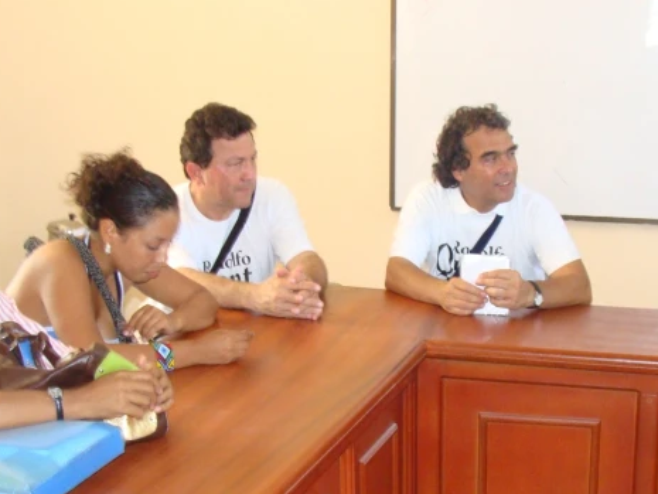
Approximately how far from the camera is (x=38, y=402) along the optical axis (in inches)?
67.3

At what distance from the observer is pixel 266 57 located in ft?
14.5

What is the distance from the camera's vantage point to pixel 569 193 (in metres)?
4.12

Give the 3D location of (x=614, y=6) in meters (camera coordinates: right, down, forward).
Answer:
(1.07, -0.90, 3.97)

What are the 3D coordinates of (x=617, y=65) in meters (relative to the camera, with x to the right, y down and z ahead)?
(1.09, -0.68, 4.00)

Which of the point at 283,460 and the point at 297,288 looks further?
the point at 297,288

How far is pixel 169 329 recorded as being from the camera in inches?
104

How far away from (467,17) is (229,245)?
1470 mm

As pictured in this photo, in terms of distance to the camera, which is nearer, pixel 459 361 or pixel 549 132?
pixel 459 361

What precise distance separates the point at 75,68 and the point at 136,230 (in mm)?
2493

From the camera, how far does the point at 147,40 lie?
457cm

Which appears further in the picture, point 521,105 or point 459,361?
point 521,105

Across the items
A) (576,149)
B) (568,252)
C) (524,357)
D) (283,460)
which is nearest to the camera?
(283,460)

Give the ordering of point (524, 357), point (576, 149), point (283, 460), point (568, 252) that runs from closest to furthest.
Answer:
1. point (283, 460)
2. point (524, 357)
3. point (568, 252)
4. point (576, 149)

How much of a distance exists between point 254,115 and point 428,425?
86.5 inches

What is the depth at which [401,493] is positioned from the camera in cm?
252

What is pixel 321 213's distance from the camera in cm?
447

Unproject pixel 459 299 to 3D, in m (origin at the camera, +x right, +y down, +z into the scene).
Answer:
(0.35, 0.14, 2.86)

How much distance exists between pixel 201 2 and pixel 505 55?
129 centimetres

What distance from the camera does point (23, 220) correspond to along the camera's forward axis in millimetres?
4868

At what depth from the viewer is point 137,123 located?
4650 millimetres

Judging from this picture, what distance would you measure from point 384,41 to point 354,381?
2328mm

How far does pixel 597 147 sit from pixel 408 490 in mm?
1971
